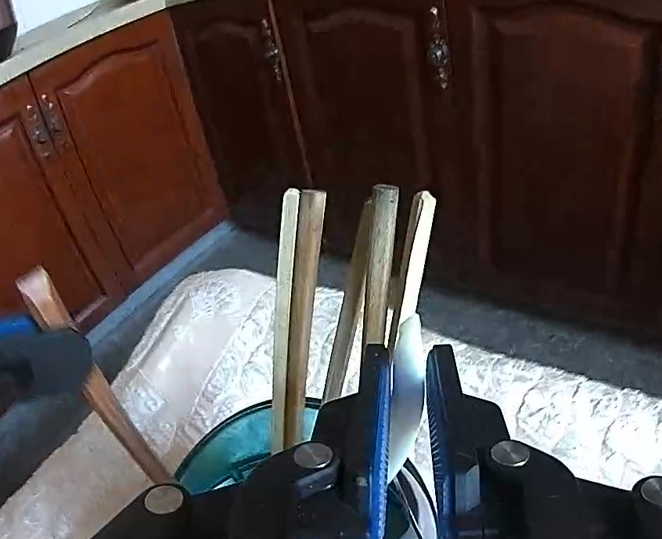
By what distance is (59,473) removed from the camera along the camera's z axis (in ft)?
1.091

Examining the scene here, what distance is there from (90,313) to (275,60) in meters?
0.815

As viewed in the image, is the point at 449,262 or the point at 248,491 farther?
the point at 449,262

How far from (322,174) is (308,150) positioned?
65mm

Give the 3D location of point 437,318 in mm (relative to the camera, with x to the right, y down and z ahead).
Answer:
(242, 114, 1090)

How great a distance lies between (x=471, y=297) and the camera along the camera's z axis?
1.105m

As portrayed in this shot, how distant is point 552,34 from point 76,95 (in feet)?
3.376

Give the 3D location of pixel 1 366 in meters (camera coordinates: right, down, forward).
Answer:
(-0.088, 0.026, 0.104)

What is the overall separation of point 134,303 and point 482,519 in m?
1.379

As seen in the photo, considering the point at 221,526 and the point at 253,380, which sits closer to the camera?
the point at 221,526

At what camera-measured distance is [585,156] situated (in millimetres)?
709

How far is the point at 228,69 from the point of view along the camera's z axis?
43.48 inches

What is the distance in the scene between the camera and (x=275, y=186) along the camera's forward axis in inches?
50.28

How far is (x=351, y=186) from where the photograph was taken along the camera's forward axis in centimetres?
110.0

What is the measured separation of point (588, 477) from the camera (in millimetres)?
228

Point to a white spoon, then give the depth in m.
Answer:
(407, 388), 0.118 m

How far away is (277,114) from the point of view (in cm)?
110.0

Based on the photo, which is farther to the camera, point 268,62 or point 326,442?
point 268,62
